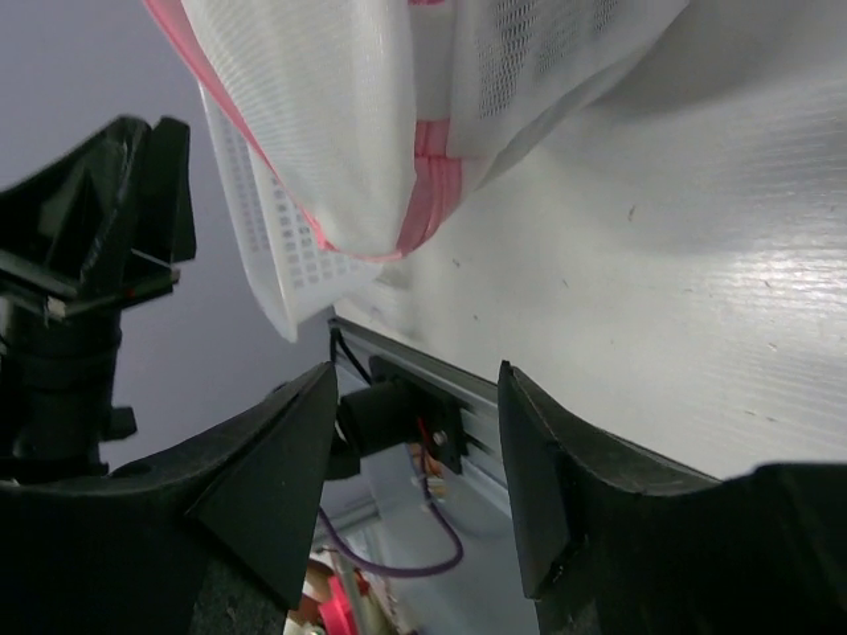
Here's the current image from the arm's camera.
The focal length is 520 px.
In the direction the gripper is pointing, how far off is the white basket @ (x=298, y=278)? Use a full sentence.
The white basket @ (x=298, y=278) lies ahead of the gripper tips, along the gripper axis, by 212 millimeters.
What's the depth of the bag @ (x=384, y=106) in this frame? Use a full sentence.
The camera sees the bag @ (x=384, y=106) at a depth of 113 millimeters.
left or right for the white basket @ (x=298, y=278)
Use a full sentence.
Compared with the jaws, the white basket @ (x=298, y=278) is off to the left.
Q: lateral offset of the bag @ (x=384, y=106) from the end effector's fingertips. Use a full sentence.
For the fingers to line up with the bag @ (x=384, y=106), the hand should shift 6 millimeters to the left.
